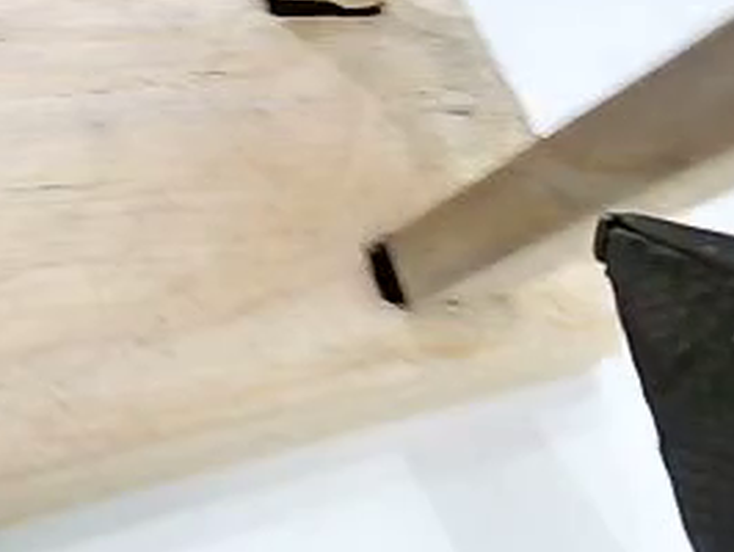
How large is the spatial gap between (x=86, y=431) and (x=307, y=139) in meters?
0.087

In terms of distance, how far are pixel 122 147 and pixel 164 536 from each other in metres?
0.081

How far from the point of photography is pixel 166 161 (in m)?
0.180

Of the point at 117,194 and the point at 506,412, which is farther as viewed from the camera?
the point at 506,412

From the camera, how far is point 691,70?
122mm

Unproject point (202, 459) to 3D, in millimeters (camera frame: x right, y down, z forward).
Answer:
(-33, 36, 169)

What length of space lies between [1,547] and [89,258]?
5.6 centimetres

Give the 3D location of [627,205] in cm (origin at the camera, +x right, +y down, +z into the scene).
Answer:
(4.0, -1.1, 13.2)

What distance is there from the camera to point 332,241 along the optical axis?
186 mm

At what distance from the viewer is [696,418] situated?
0.280 feet

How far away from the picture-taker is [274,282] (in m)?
0.175

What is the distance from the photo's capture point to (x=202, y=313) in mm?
165

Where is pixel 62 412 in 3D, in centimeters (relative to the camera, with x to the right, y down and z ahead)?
(-5.4, 2.4, 14.6)

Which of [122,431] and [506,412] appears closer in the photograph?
[122,431]

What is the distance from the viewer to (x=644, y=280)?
9.7 centimetres

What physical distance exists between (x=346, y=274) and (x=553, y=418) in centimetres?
7.3

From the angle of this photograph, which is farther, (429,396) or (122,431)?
(429,396)

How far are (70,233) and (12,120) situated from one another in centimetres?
3.1

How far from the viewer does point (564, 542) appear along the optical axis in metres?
0.204

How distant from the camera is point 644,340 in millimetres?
97

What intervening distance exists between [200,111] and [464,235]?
0.230 feet
